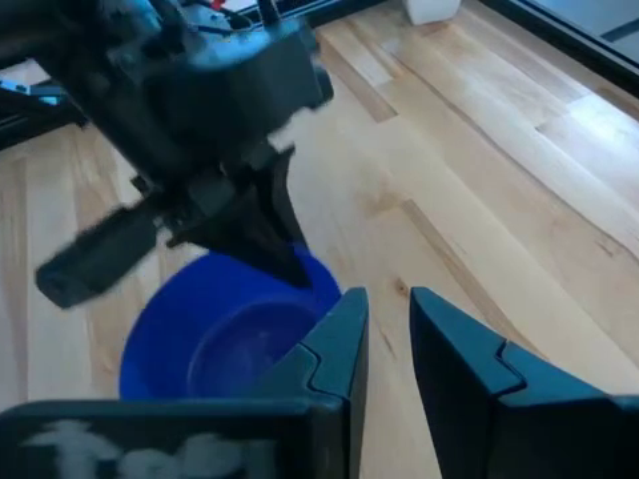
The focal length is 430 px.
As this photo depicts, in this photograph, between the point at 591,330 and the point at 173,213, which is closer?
the point at 173,213

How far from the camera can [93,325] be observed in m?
0.33

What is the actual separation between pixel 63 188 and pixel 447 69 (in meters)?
0.40

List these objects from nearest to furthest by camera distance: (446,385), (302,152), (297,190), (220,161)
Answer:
1. (446,385)
2. (220,161)
3. (297,190)
4. (302,152)

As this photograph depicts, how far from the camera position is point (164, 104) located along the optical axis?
0.18 metres

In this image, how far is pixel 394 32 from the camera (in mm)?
492

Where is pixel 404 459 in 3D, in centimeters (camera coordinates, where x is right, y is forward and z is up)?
(4.7, 23.6, -12.2)

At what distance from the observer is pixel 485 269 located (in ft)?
0.96

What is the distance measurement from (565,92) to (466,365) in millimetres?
403

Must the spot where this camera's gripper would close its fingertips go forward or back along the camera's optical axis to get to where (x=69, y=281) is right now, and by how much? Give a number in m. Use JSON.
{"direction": "forward", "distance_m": 0.056}

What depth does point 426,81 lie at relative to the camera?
1.402 feet

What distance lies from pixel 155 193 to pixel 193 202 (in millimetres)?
21

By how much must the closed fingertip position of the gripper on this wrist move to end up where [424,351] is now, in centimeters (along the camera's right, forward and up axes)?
(0.3, -1.7, -0.6)

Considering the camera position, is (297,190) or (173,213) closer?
(173,213)

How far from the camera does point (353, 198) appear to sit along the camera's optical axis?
355 mm

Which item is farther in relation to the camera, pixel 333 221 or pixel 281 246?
pixel 333 221

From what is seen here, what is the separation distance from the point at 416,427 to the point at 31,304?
12.07 inches

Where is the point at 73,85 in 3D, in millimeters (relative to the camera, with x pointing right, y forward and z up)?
(-100, 185, 63)

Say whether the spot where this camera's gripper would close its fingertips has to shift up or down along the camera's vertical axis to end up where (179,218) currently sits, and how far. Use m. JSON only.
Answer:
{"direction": "up", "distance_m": 0.028}

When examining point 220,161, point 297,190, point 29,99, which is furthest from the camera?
point 29,99

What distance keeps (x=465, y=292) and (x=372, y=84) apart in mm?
253

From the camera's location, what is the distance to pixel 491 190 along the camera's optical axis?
1.086ft

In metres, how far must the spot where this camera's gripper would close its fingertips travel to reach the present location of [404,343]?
0.18

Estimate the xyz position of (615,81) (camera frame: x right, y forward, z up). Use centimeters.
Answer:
(27.1, 37.1, 14.5)

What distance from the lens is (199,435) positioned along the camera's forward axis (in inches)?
1.35

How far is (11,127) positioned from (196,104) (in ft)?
1.38

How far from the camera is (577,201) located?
1.014 feet
